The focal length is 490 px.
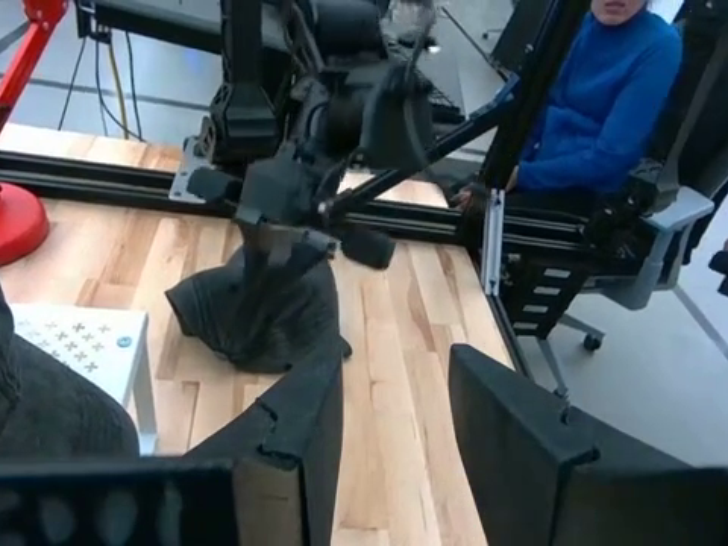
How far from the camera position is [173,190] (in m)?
0.673

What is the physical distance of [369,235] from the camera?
411 mm

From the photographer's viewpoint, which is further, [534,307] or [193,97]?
[193,97]

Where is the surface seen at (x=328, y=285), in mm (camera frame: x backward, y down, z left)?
(-562, 15, 41)

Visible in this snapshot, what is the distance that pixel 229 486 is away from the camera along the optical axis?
3.6 cm

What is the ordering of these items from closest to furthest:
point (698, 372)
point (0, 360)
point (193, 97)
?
point (0, 360)
point (698, 372)
point (193, 97)

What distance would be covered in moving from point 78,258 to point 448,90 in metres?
0.772

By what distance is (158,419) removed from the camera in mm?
445

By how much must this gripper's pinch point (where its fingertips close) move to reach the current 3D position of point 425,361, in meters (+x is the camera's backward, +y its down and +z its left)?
(-0.462, 0.083, -0.063)

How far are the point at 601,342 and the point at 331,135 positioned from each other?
1799 millimetres

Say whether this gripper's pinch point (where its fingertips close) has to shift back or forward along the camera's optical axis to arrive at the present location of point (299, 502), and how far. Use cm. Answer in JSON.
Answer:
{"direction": "back", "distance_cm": 4.9}

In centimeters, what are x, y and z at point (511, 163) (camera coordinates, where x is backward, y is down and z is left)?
(-67.6, -15.1, -20.2)

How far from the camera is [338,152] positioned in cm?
40.3

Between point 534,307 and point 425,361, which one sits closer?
point 425,361

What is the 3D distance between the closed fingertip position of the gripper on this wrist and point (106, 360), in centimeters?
26.1

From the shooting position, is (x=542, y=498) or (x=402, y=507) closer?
(x=542, y=498)

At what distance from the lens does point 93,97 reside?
2.473m

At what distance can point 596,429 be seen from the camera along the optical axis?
6.8 cm

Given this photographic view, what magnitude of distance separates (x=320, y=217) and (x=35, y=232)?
14.75 inches

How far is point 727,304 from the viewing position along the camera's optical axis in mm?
2365

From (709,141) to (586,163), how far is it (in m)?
0.299

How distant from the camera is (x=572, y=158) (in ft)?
4.435

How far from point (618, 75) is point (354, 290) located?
1.024 m

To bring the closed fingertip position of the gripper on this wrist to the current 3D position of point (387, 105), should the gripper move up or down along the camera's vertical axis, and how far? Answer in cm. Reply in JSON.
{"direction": "up", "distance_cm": 14.0}

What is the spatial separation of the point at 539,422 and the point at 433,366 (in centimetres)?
51.1

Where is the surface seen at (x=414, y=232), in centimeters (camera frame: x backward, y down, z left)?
(-74.5, -6.1, -7.6)

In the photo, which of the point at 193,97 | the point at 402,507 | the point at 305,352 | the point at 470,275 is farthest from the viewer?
the point at 193,97
